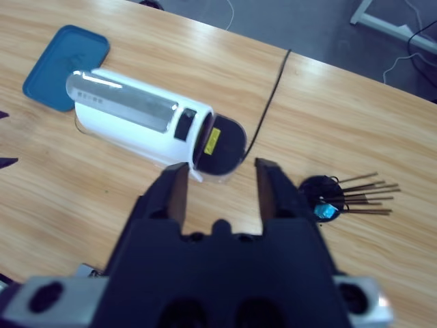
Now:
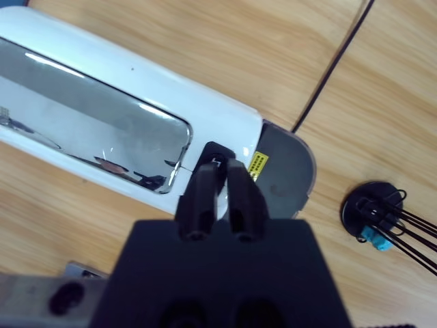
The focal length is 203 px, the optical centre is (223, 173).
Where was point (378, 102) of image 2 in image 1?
[301, 125]
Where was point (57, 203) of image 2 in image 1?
[83, 211]
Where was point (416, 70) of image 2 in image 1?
[320, 105]
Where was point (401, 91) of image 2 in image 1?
[314, 118]
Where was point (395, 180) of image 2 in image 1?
[331, 174]
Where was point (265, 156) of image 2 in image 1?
[218, 130]
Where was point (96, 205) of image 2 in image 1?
[112, 210]
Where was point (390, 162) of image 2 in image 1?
[322, 162]
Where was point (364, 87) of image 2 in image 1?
[289, 118]
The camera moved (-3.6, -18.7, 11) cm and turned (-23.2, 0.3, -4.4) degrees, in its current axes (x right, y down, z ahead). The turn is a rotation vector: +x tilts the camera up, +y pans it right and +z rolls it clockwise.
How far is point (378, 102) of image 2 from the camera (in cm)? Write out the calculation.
In image 1: (301, 125)
Lens distortion: small
Corrected for the turn = (301, 125) rotated by (23.2, -0.3, 4.4) degrees = (323, 31)
Parallax in y = 31 - 102 = -71 px
Pixels from centre = 31 - 173 = -142 px
Depth = (focal length * move down - pixels from centre * move ahead) / parallax = (203 * (-18.7) - (-142) * 11) / (-71) = (-3796.1 - (-1562)) / (-71) = -2234.1 / (-71) = 31.5 cm
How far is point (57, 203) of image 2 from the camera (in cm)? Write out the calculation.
In image 1: (83, 211)
Lens distortion: small
Corrected for the turn = (83, 211) rotated by (23.2, -0.3, 4.4) degrees = (80, 116)
Parallax in y = 116 - 203 = -87 px
Pixels from centre = 116 - 173 = -57 px
Depth = (focal length * move down - pixels from centre * move ahead) / parallax = (203 * (-18.7) - (-57) * 11) / (-87) = (-3796.1 - (-627)) / (-87) = -3169.1 / (-87) = 36.4 cm
